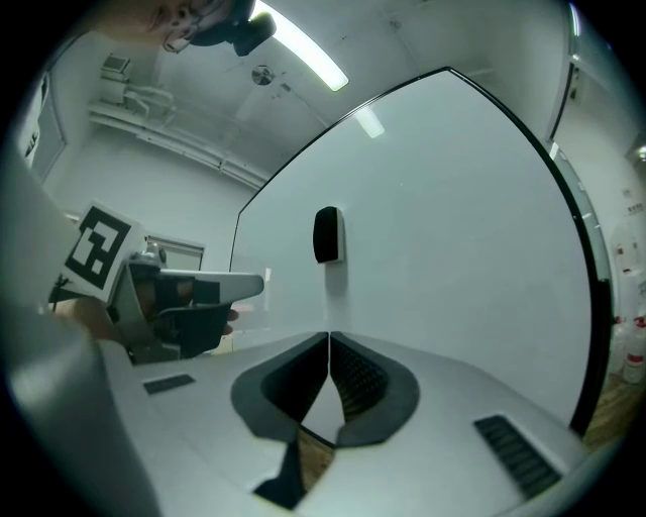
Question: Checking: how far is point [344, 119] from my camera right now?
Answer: 37.2 centimeters

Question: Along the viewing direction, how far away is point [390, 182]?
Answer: 24.8 centimeters

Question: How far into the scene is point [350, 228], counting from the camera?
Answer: 28.6 centimeters

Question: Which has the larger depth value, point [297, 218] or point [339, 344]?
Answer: point [297, 218]

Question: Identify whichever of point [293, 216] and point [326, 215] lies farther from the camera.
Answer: point [293, 216]

